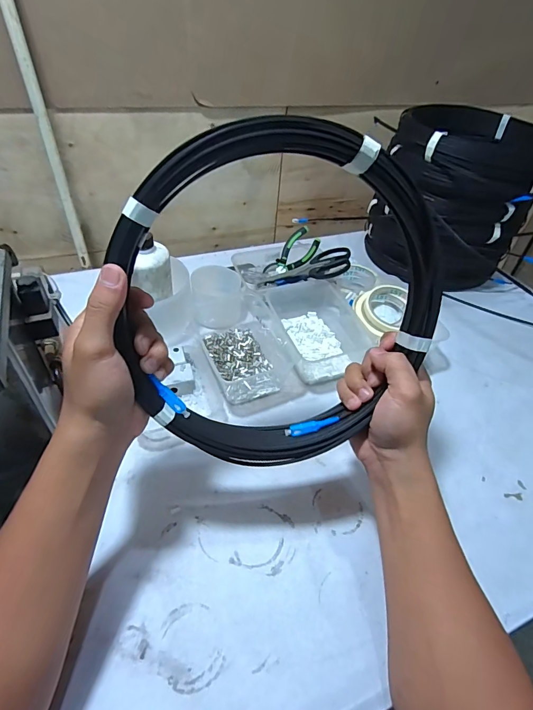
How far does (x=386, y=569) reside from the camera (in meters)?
0.34

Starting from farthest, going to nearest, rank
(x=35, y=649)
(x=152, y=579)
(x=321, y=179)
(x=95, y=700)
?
(x=321, y=179) → (x=152, y=579) → (x=95, y=700) → (x=35, y=649)

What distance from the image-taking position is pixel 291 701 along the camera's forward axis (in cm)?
31.2

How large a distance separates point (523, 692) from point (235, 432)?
28.8cm

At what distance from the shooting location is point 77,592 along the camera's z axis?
0.934 ft

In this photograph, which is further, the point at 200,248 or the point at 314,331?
the point at 200,248

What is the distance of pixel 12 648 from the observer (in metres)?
0.24

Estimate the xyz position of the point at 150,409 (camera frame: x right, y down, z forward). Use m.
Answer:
(-0.094, 0.044, 0.306)

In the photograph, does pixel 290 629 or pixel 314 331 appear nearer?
pixel 290 629

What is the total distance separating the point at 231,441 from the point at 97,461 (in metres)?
0.12

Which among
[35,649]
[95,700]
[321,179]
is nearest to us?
[35,649]

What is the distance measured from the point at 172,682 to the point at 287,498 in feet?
0.64

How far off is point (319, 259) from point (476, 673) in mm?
566

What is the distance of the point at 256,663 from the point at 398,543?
163 millimetres

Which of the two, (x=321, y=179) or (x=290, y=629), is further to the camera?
(x=321, y=179)

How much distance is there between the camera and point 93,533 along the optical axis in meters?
0.29

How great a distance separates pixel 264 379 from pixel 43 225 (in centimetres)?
54.6

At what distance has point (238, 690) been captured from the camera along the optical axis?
31.6cm

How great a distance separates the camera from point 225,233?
0.93 metres

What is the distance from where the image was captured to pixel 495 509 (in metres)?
0.45

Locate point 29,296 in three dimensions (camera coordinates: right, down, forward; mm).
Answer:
(-250, -62, 397)

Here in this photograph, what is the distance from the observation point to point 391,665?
12.42 inches

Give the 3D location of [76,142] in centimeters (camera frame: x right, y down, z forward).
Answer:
(-34.6, -38.8, 68.8)
